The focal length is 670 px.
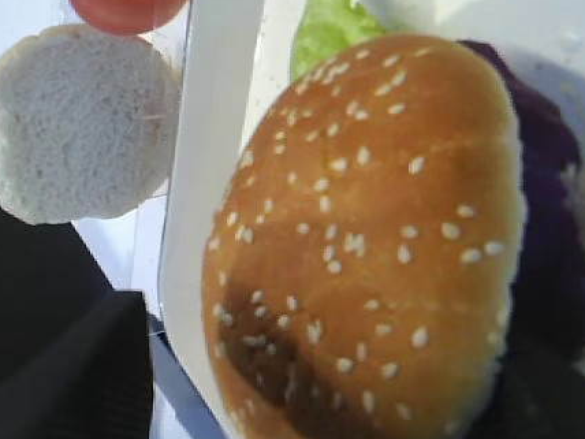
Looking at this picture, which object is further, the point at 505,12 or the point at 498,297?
the point at 505,12

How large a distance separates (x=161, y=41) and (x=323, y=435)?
19.6 centimetres

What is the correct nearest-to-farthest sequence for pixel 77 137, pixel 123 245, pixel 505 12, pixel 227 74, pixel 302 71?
1. pixel 505 12
2. pixel 302 71
3. pixel 227 74
4. pixel 77 137
5. pixel 123 245

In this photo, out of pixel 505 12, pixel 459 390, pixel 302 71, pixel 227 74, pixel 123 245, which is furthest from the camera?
pixel 123 245

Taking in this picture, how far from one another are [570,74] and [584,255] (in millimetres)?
40

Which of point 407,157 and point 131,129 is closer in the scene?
point 407,157

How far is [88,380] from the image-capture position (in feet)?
0.306

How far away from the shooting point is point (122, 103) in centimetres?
26.9

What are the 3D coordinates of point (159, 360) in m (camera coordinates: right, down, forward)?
(-0.091, 0.096, 0.471)

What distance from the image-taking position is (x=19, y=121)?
248mm

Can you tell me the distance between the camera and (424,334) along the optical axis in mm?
93

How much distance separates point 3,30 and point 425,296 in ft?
1.700

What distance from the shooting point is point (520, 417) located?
0.091 meters

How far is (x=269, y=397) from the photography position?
0.112 meters

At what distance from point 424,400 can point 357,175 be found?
1.33 inches

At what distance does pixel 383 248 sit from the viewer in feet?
0.322

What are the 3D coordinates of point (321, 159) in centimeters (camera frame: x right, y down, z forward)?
(0.5, -1.0, 11.0)

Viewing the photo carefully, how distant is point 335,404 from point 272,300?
0.066 ft

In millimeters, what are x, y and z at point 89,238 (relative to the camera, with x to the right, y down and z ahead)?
(-131, 12, 436)

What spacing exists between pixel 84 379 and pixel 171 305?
0.656ft

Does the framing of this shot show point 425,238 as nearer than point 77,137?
Yes

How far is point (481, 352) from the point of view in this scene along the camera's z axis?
9.3cm

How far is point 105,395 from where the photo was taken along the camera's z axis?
101 millimetres
